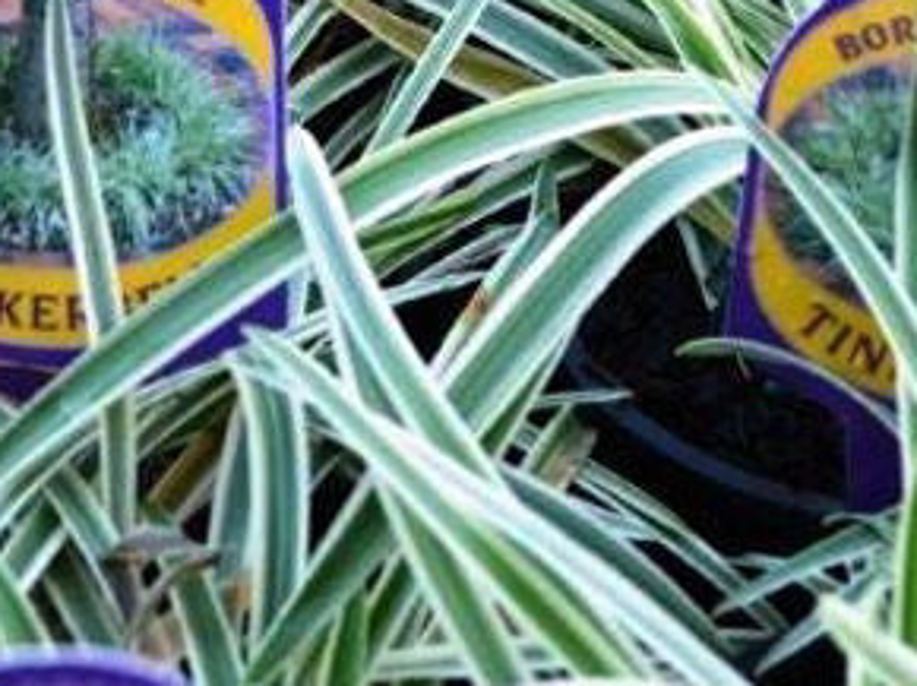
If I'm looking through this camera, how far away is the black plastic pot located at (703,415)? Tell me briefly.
Looks like 27.5 inches.
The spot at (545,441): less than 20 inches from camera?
no
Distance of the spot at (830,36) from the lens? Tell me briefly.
I'd say 25.0 inches.
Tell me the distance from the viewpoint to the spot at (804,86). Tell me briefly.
Approximately 25.2 inches.
